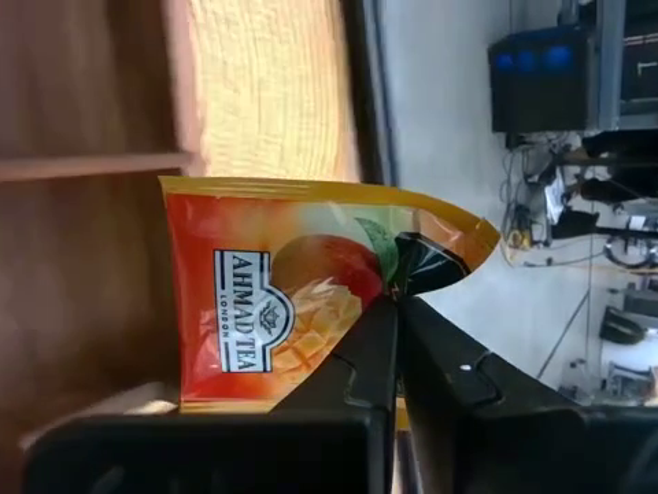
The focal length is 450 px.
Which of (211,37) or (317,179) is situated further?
(317,179)

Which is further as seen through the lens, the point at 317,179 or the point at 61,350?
the point at 317,179

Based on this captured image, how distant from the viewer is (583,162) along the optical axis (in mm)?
2688

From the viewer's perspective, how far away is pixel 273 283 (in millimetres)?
110

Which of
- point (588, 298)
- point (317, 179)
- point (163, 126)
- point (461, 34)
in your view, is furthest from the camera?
point (588, 298)

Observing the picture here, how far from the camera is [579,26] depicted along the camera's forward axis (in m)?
1.881

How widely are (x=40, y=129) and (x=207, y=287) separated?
8.3cm

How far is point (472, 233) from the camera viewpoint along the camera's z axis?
0.108m

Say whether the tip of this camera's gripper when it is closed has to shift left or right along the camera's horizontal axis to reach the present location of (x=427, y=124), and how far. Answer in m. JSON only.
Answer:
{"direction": "right", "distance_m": 0.399}

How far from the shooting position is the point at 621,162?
2.522 m

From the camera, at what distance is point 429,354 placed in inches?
2.96

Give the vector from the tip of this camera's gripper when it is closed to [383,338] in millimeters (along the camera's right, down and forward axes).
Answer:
(-9, -1, -27)

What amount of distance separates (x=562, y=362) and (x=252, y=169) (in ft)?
13.761

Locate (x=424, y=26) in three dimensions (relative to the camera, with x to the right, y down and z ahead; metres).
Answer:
(0.386, -0.885, 1.753)

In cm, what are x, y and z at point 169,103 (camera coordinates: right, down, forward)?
(-4.8, -4.3, 13.7)

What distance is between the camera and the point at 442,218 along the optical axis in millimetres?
106

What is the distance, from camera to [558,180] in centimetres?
277.1

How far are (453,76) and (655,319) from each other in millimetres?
3873

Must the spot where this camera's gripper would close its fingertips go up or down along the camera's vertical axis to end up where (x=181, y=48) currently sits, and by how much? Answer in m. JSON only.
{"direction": "up", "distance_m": 0.077}

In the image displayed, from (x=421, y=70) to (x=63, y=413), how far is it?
1.852m

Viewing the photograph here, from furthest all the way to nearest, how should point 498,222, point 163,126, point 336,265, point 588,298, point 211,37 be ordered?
point 588,298 > point 498,222 > point 211,37 > point 163,126 > point 336,265

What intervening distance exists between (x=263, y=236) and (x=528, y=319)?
130.33 inches

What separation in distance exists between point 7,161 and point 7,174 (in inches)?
1.58

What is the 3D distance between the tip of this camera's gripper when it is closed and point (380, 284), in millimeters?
11

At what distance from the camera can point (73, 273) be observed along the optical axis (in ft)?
0.521

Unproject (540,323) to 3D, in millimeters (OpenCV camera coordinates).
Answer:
(1605, 576, 3248)

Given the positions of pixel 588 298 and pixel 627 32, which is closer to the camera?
pixel 627 32
